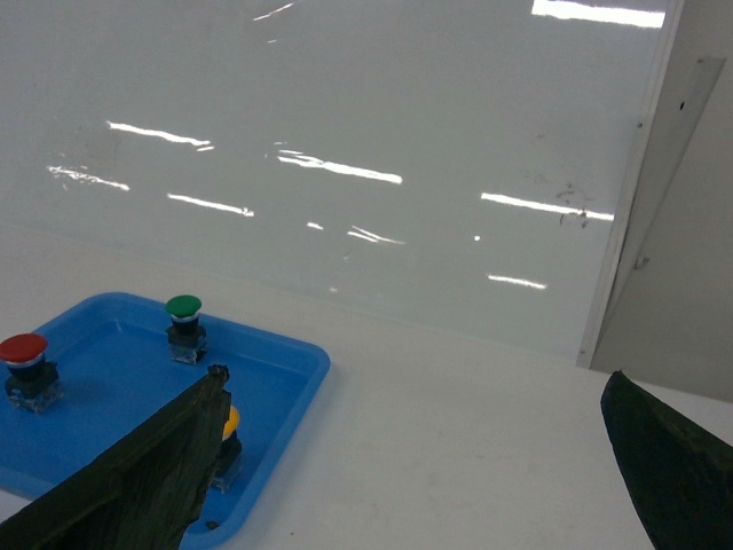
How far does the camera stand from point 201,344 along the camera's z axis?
1.742 feet

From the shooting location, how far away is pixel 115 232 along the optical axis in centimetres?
76.3

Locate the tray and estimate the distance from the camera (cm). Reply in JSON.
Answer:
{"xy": [292, 384], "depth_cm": 52.9}

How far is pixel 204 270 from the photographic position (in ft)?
2.406

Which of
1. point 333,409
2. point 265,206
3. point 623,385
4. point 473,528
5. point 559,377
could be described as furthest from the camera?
point 265,206

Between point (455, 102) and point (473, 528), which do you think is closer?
point (473, 528)

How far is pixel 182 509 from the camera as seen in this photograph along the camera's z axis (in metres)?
0.082

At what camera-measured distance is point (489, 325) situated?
2.199 ft

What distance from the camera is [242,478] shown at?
0.416 metres

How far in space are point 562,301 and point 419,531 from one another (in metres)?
0.386

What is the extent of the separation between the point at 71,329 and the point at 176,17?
19.34 inches

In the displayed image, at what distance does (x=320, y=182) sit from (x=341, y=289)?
0.536 ft

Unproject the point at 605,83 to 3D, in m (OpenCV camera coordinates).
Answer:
(0.306, -0.265, 0.603)

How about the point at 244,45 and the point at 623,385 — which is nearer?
the point at 623,385

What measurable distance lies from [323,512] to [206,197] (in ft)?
1.692

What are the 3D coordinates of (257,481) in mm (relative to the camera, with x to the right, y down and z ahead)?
(-99, 168, 386)

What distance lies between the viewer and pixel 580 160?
62.4cm

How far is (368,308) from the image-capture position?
0.693 metres

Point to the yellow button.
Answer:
(230,427)
